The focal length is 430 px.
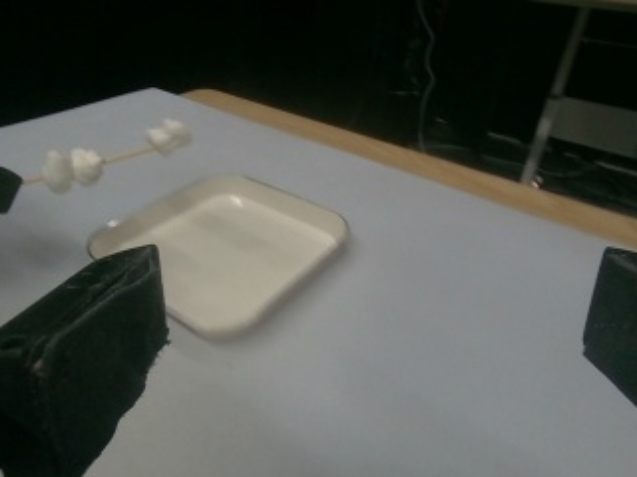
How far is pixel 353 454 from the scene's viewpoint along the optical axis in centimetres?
20.8

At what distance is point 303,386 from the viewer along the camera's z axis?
23.8cm

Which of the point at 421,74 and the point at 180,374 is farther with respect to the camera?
the point at 421,74

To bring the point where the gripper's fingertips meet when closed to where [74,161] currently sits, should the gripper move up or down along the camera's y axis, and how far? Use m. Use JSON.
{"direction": "up", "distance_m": 0.051}

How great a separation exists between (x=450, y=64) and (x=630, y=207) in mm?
893

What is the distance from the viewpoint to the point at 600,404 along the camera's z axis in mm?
233

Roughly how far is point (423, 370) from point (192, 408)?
0.422 ft

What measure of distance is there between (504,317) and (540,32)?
1.521 metres

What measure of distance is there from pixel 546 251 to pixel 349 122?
4.605 ft

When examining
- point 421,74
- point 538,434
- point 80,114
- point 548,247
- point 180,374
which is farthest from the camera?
point 421,74

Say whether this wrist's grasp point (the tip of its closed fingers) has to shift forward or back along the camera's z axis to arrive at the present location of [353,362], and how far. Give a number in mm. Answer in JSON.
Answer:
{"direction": "forward", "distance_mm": 140}

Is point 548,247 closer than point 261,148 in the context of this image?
Yes

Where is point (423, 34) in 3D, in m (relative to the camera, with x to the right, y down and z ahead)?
(0.424, -0.827, 1.734)

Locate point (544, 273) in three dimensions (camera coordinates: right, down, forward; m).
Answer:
(0.172, 0.026, 0.323)

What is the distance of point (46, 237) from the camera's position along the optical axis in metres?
0.342

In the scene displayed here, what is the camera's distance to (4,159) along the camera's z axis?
44.8 centimetres

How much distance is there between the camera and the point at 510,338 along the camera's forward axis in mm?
270

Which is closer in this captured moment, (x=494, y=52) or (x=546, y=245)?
(x=546, y=245)

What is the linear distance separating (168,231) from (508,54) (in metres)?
1.556

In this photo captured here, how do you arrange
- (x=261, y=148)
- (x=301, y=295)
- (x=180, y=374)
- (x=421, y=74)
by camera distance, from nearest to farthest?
1. (x=180, y=374)
2. (x=301, y=295)
3. (x=261, y=148)
4. (x=421, y=74)

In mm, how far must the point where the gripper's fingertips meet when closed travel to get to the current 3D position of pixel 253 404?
149

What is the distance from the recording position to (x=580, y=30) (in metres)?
1.353

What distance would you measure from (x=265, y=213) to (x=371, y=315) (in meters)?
0.142

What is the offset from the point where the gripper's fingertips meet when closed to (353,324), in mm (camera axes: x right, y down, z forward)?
(11, 49, 164)

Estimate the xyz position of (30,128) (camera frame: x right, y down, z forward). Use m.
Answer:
(-0.339, -0.131, 0.516)

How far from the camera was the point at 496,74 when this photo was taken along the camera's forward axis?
156.9 centimetres

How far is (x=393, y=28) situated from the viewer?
5.170ft
